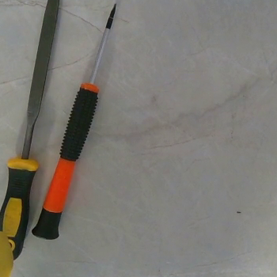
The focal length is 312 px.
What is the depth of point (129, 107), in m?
0.20
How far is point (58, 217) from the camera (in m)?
0.18
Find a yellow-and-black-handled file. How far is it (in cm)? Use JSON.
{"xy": [35, 99], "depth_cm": 18.5}
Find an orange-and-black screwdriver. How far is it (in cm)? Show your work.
Position in the image: (74, 138)
Edge pixels: (68, 117), (90, 125)
Span in pixels = √((90 - 68)² + (125 - 117)²) = 23 px
True span ≈ 1.4 cm
Depth = focal length · true span / span in pixels = 312 · 1.4 / 23 = 19.0 cm
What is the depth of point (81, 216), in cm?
19.8
